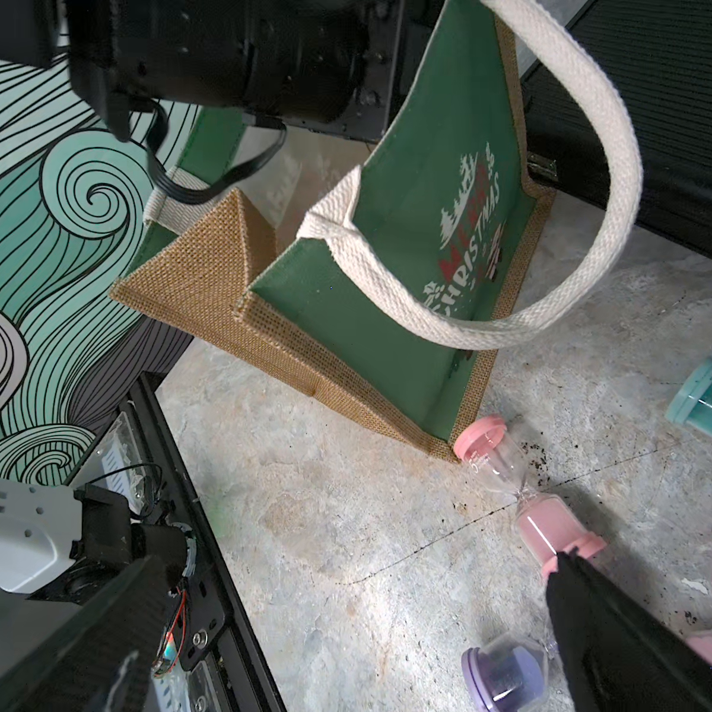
Operator: My camera shows the canvas bag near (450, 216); should I move up or down in this frame to point straight at it?
A. down
B. up
Robot: B
Operator: how far till the fingertips are even with the canvas bag
A. 48 cm
B. 10 cm
C. 17 cm
D. 29 cm
Robot: C
Operator: Find the left/right offset of the canvas bag relative to the tips of the gripper.
A. 6 cm right
B. 6 cm left
Robot: A
